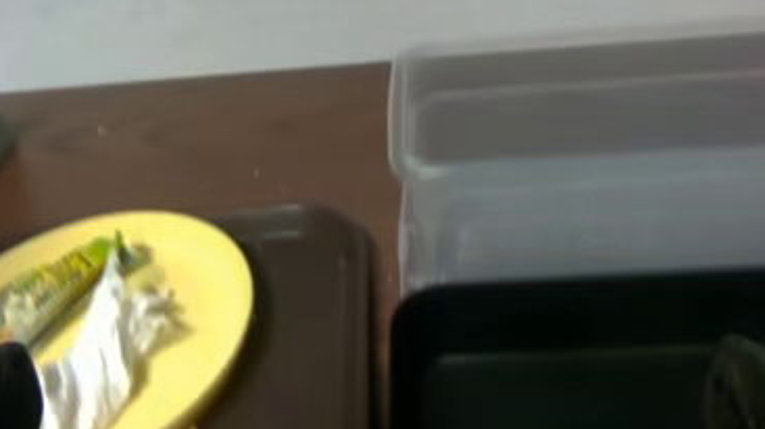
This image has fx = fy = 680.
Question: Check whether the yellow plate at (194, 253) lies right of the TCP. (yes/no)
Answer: no

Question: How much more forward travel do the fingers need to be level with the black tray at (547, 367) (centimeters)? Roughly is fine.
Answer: Around 18 centimeters forward.

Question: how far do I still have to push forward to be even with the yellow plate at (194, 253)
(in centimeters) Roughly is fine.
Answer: Something like 27 centimeters.

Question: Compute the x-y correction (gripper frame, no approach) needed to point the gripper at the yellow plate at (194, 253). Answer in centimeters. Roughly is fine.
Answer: You'd move 10 centimeters left and 15 centimeters down.

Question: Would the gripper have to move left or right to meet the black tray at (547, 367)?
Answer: Right!

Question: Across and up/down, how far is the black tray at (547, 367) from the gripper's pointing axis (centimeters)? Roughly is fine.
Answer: Shift 9 centimeters right and 15 centimeters down.

